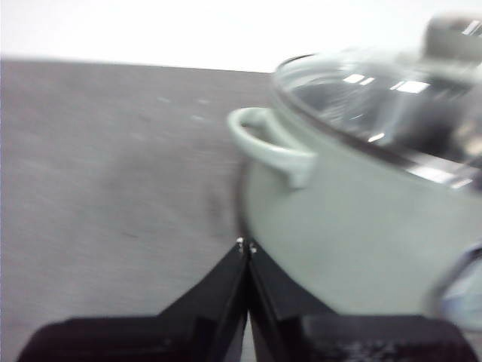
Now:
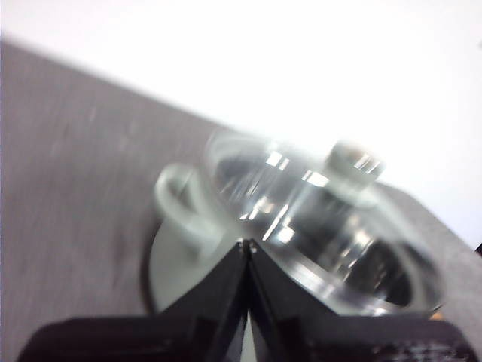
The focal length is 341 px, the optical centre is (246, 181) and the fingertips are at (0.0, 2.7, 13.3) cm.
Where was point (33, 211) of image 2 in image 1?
[128, 192]
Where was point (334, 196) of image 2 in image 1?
[443, 80]
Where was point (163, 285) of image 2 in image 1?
[263, 223]
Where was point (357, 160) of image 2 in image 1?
[464, 27]
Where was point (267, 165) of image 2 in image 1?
[348, 84]
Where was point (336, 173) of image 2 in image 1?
[438, 58]
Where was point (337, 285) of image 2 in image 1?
[476, 176]
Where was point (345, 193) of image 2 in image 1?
[456, 73]
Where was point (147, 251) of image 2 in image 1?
[241, 201]
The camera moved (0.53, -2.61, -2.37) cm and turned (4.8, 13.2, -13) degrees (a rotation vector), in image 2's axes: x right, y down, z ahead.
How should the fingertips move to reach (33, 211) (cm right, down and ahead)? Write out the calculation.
Match in image 1: (128, 192)
Lens distortion: small
With the camera's turn undone = (128, 192) rotated by (-4.8, -13.2, 13) degrees = (28, 184)
Disparity in y = 184 − 211 = -27 px
Pixels from centre = 184 − 181 = 3 px
Depth = (focal length × move down − pixels from centre × move ahead) ÷ disparity = (341 × (-2.61) − 3 × (-2.37)) ÷ (-27) = (-890.01 − (-7.11)) ÷ (-27) = -882.9 ÷ (-27) = 32.7 cm
Right of the camera = (x − centre x) × depth ÷ focal length = (33 − 246) × 32.7 ÷ 341 = -20.4 cm
Down from the camera = (y − centre y) × depth ÷ focal length = (211 − 181) × 32.7 ÷ 341 = 2.9 cm
Offset = (right, down, depth) − fingertips = (-20.4, 2.9, 32.7) − (0.0, 2.7, 13.3) = (-20.4, 0.2, 19.4) cm
Would the fingertips close on that exact spot? no
